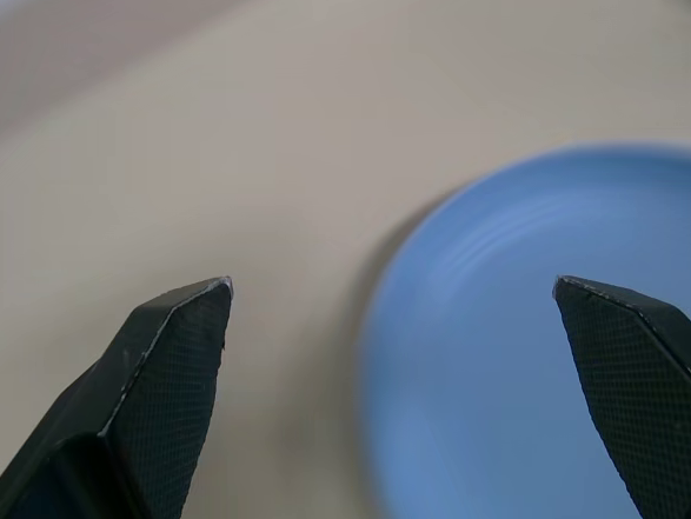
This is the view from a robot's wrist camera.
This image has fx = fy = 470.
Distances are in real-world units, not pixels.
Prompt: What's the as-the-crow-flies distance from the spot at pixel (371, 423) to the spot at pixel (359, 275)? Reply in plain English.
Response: Somewhere around 66mm.

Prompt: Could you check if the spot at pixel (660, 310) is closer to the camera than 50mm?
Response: no

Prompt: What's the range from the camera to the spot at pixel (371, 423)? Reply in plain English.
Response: 159mm, roughly.

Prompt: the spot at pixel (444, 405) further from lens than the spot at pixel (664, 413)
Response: yes

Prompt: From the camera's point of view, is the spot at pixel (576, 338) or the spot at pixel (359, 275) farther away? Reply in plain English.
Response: The spot at pixel (359, 275) is more distant.

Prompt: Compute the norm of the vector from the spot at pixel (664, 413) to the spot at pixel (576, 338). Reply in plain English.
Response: About 29mm apart.

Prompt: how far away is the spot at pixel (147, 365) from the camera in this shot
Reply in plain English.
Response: 65mm from the camera.

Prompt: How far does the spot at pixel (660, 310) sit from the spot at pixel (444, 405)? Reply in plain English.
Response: Approximately 101mm.

